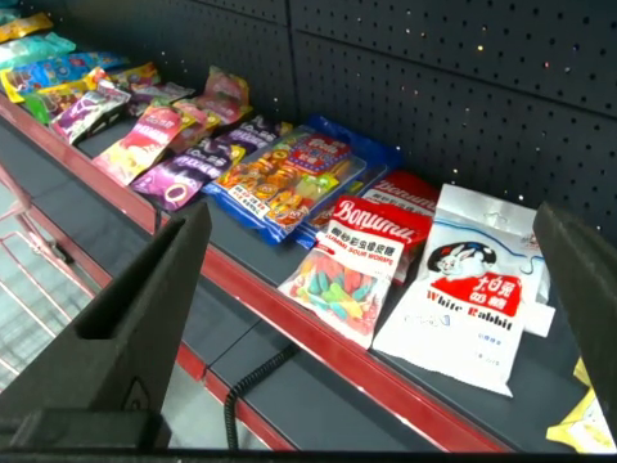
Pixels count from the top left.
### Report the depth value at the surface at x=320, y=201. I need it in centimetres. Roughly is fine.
56 centimetres, roughly.

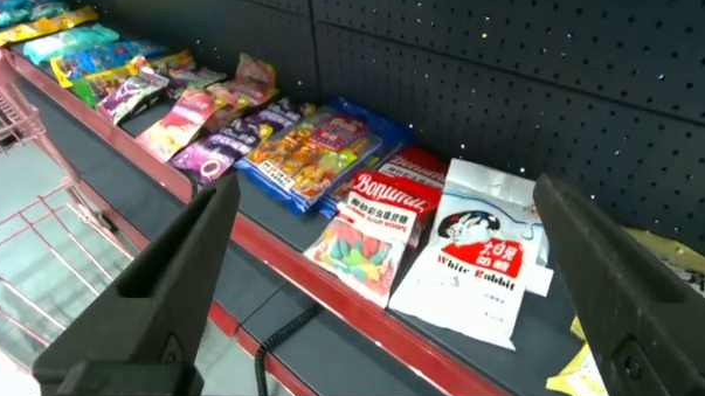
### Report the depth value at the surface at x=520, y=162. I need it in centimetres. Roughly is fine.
56 centimetres, roughly.

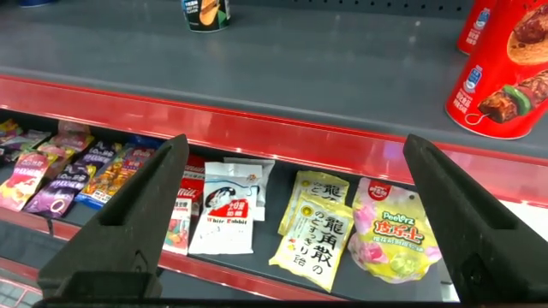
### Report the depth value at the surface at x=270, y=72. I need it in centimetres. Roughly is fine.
30 centimetres, roughly.

